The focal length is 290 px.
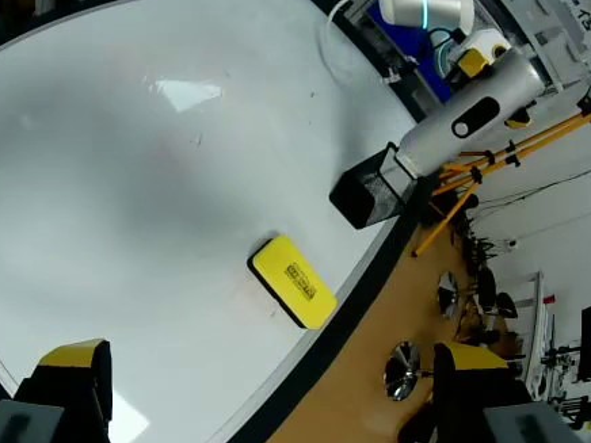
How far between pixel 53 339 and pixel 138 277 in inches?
4.34

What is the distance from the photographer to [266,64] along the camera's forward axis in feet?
1.38

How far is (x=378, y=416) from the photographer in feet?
4.29

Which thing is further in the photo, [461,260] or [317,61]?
[461,260]

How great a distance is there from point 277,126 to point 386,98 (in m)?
0.37

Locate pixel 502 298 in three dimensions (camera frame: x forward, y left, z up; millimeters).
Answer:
(1452, -1354, -491)

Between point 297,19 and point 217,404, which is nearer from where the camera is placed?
point 217,404

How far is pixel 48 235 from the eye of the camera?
0.640ft

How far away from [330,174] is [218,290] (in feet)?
0.78

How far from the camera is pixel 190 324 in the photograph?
0.26 meters

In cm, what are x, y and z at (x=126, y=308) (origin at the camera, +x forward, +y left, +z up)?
(22.4, 15.6, -8.2)

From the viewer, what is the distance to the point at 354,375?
1297 mm

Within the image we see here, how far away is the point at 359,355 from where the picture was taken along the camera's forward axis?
1.35 metres

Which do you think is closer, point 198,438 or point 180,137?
point 198,438

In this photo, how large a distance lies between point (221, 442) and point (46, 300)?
227 mm

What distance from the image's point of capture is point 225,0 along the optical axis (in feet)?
1.39

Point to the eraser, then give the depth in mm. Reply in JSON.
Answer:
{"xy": [293, 279], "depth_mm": 304}

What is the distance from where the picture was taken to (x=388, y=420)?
1.34m
